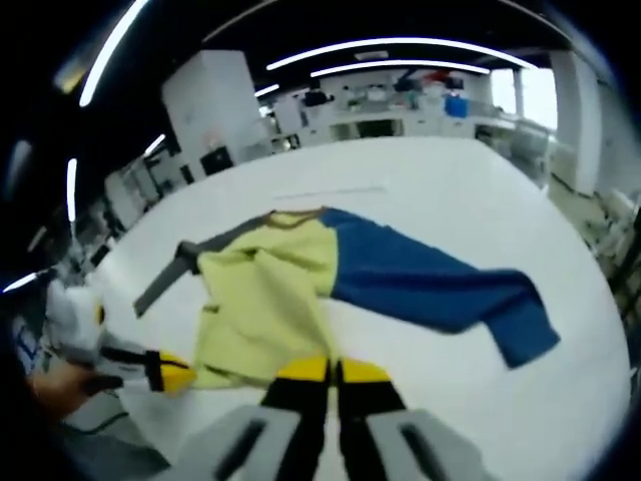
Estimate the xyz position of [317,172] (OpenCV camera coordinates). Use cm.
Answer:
(-3.4, -26.4, 60.8)

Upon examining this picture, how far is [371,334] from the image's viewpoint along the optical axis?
0.650 ft

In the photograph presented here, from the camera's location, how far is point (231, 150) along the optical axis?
212.4cm

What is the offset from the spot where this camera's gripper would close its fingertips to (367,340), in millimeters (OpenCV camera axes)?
(26, 25, 66)

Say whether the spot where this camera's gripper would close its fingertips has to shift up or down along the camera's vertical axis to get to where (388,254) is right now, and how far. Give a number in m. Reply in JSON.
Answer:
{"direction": "up", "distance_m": 0.062}

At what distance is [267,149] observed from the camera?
2643 millimetres

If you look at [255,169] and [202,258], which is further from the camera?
[255,169]

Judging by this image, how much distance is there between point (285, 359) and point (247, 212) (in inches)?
16.80

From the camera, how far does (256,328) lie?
0.20 m

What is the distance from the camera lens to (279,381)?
82 mm

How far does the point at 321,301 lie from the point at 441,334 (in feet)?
0.46

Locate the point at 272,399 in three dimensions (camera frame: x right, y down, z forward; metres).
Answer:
(-0.022, 0.056, 0.068)

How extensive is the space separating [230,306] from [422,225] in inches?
11.92

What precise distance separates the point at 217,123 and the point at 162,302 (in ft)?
8.27

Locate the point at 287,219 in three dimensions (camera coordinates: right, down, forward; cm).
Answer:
(-8.0, -7.6, 40.0)

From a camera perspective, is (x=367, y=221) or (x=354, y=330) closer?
(x=354, y=330)

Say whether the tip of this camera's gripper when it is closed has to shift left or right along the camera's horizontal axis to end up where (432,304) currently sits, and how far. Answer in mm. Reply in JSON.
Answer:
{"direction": "right", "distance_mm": 99}

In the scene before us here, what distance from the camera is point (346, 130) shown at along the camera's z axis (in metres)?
2.29

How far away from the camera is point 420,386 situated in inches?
5.73

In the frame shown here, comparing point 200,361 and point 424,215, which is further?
point 424,215

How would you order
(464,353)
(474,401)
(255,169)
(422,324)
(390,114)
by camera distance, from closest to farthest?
(474,401) < (464,353) < (422,324) < (255,169) < (390,114)

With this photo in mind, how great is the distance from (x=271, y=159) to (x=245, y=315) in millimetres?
965

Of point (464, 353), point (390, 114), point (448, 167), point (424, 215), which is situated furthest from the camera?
point (390, 114)

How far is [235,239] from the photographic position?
0.40m

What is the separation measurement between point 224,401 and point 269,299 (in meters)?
0.13

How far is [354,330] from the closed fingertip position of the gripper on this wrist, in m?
0.08

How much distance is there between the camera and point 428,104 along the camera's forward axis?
1.57 meters
